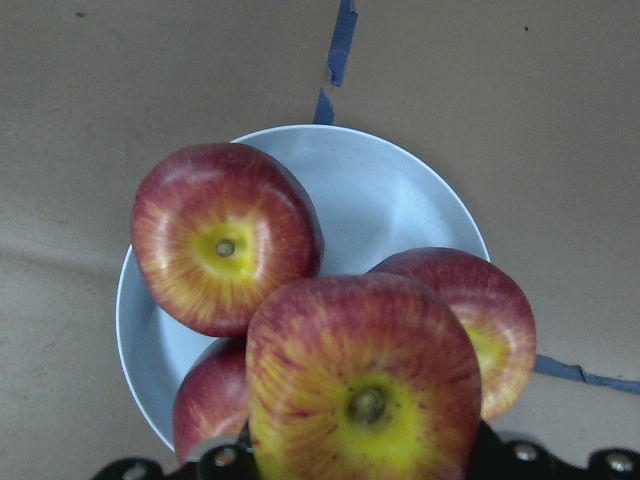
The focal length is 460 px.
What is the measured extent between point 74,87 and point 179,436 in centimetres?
17.1

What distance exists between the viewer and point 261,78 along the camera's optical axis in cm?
23.3

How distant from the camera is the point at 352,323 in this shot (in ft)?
0.358

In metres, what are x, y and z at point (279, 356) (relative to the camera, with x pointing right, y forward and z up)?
(-0.011, 0.109, -0.028)

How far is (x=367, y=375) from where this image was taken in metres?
0.108

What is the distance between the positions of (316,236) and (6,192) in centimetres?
16.2

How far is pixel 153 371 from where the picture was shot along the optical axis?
223 millimetres

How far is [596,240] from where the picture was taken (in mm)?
255

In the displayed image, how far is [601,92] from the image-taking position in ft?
0.822

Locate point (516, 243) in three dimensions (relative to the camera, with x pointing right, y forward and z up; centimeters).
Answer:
(10.3, 25.0, -0.4)

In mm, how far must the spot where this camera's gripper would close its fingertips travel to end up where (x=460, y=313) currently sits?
53

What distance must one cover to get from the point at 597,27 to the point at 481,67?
70 millimetres

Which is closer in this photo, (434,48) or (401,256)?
(401,256)

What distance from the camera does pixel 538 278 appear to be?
9.94 inches

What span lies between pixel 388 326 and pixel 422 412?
0.86 inches

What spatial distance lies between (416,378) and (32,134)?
0.218 metres

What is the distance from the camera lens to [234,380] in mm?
177

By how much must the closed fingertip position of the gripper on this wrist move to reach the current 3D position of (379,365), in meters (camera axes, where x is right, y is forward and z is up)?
(0.002, -0.052, 0.030)

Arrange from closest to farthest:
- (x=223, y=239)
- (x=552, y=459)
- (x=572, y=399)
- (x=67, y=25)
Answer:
(x=552, y=459)
(x=223, y=239)
(x=67, y=25)
(x=572, y=399)

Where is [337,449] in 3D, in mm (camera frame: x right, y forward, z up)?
(3, 106, -49)

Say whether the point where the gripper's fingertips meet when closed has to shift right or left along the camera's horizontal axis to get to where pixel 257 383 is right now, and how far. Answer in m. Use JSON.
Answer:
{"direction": "left", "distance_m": 0.027}

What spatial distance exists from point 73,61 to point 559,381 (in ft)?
0.998

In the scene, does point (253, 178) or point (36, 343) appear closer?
point (253, 178)

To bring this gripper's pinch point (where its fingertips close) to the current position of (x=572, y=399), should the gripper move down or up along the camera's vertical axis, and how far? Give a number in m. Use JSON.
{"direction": "down", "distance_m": 0.031}

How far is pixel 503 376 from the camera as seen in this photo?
0.176m

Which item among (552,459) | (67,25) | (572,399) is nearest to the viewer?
(552,459)

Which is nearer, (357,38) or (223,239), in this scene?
(223,239)
